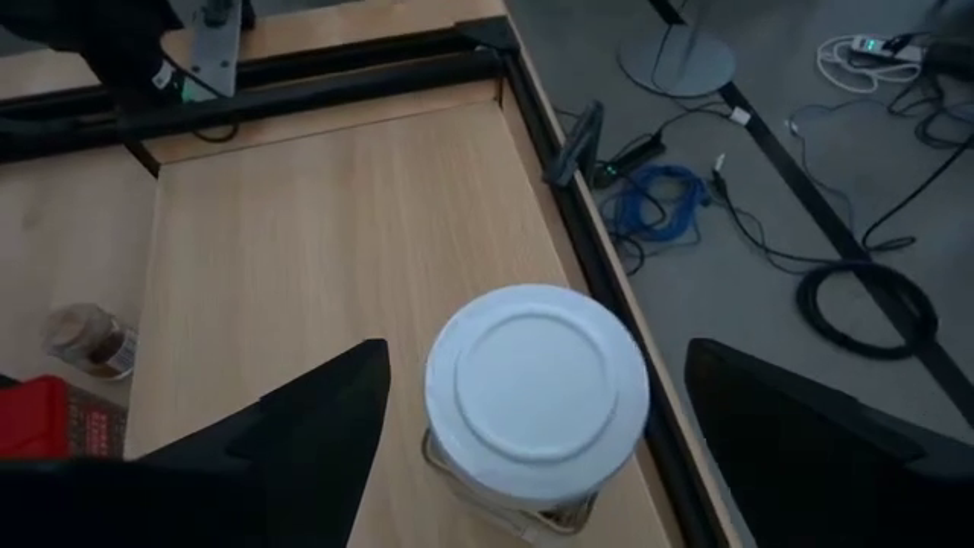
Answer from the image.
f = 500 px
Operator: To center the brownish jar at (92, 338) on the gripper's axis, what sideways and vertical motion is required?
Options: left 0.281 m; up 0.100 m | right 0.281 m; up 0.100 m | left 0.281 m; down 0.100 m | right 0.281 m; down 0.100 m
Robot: left 0.281 m; down 0.100 m
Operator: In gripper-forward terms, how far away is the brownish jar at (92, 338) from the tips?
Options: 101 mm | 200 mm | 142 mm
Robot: 200 mm
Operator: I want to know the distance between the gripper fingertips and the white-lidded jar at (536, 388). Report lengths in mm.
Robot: 12 mm
